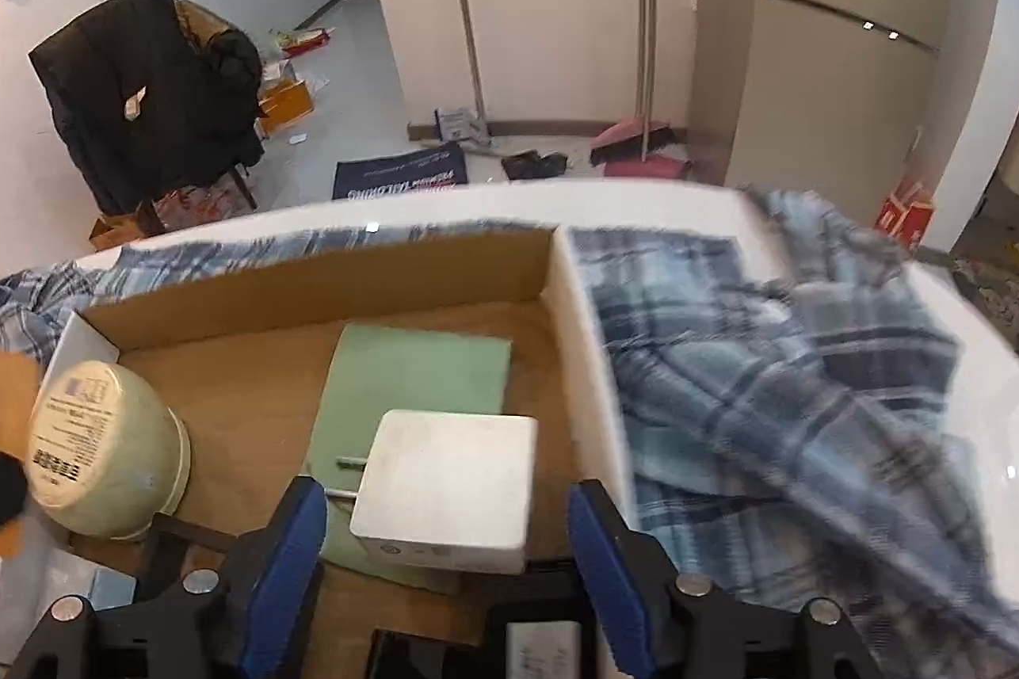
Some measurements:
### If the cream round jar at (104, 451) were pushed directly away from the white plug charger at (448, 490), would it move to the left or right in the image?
Left.

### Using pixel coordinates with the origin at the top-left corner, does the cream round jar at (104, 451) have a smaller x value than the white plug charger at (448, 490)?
Yes.

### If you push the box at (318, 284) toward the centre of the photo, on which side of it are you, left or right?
Left.

